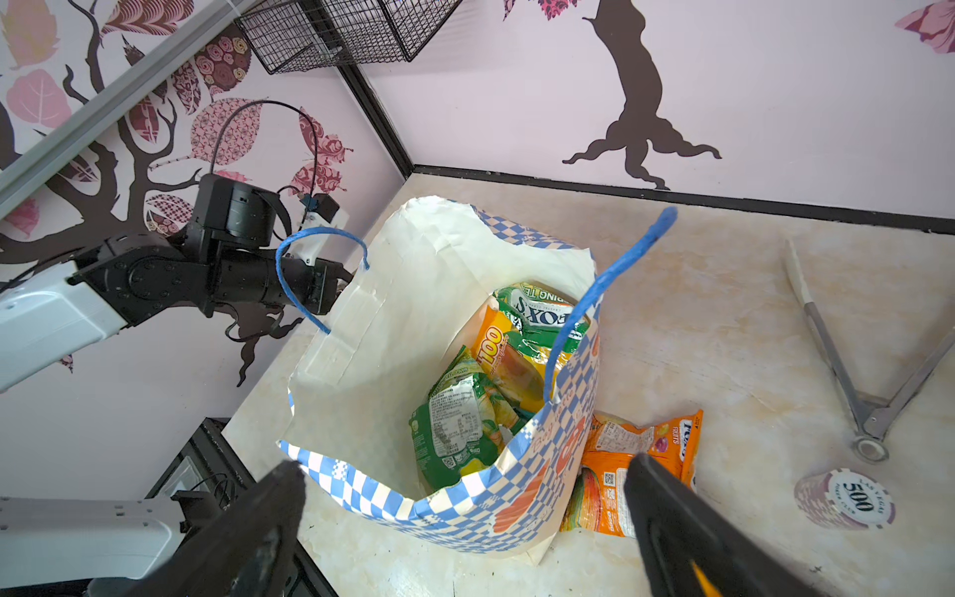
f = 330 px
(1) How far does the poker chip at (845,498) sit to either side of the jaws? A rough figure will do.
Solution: 0.31 m right
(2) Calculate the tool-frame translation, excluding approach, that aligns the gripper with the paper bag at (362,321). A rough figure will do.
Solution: 0.11 m left, 0.11 m down
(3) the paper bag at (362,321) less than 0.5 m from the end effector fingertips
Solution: yep
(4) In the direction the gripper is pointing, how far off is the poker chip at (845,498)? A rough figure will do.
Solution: 0.11 m
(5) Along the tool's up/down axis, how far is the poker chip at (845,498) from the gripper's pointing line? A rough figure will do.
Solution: 0.18 m down
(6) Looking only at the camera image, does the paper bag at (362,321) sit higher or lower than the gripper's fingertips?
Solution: higher
